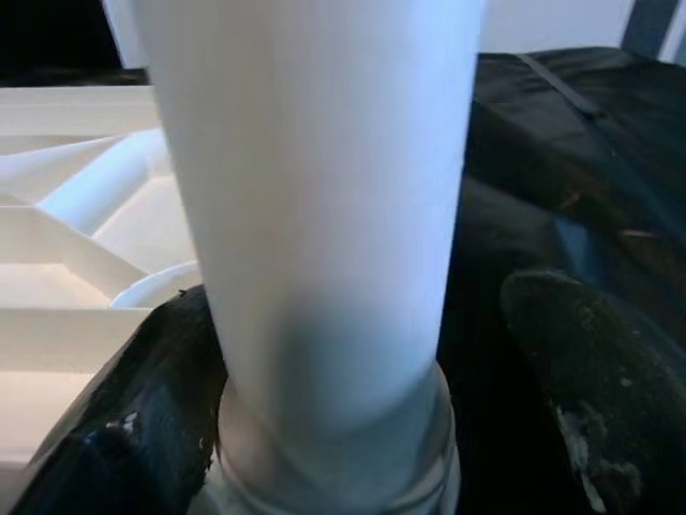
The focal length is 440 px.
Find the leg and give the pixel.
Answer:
(321, 214)

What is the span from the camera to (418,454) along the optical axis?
0.217 feet

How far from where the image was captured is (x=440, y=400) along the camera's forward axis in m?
0.072

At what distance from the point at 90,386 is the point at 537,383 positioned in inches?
2.76

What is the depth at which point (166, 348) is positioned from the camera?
0.065 metres

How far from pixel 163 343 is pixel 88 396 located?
12 mm

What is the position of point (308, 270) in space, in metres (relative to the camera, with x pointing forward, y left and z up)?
(0.050, 0.004, -0.002)

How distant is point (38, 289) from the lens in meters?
0.163

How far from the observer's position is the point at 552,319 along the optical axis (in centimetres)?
7.3

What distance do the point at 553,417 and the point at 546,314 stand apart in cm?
1.7

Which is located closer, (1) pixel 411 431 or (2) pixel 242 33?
(2) pixel 242 33

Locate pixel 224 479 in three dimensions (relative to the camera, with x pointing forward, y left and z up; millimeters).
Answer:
(71, 20, -37)

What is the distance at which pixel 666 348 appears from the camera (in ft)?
0.199

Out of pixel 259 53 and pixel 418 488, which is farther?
pixel 418 488

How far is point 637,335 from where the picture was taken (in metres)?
0.062

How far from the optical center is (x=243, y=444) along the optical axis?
2.70 inches
